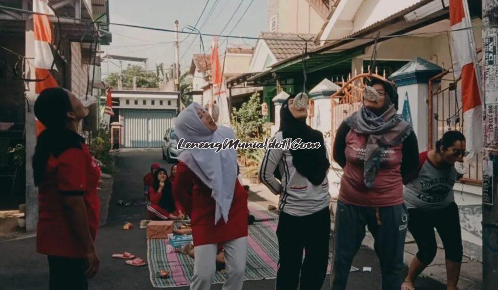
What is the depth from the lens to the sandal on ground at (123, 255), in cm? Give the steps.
Edges: (112, 254), (134, 257)
Physical size across the line of sight ≈ 28.7 cm
Size in the image = √((134 − 112)² + (257 − 254)²) = 22 px
Focal length ≈ 470 px
Depth = focal length × physical size / size in the image = 470 × 28.7 / 22 = 613.1 cm
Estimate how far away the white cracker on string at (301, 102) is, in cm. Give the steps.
Edges: (300, 92), (300, 109)
Physical size across the line of sight ≈ 13.9 cm
Size in the image = 109 − 92 = 17 px
Depth = focal length × physical size / size in the image = 470 × 13.9 / 17 = 384.3 cm
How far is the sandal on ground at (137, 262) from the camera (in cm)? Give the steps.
Edges: (125, 262), (145, 262)
Physical size across the line of sight ≈ 24.9 cm
Size in the image = 145 − 125 = 20 px
Depth = focal length × physical size / size in the image = 470 × 24.9 / 20 = 585.1 cm
